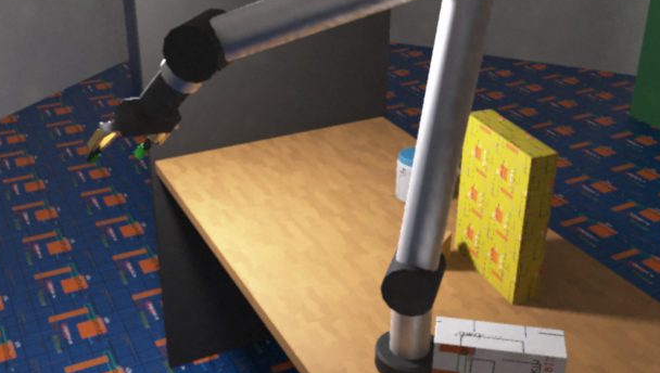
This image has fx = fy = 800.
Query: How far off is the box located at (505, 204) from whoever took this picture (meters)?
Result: 1.38m
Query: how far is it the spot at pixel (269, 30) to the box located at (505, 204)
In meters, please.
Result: 0.57m
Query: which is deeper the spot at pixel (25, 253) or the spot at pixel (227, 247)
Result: the spot at pixel (25, 253)
